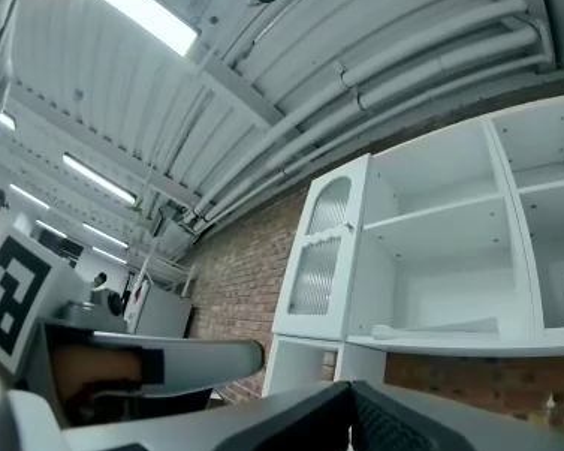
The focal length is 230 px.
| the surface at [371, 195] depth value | 0.7 meters |
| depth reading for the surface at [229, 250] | 2.5 meters |
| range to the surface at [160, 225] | 4.0 meters |
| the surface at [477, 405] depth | 0.3 meters |
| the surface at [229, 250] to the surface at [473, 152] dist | 2.3 meters |
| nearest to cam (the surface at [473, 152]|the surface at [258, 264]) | the surface at [473, 152] |
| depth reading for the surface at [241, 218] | 2.7 meters |
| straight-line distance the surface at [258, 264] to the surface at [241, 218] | 1.1 meters |
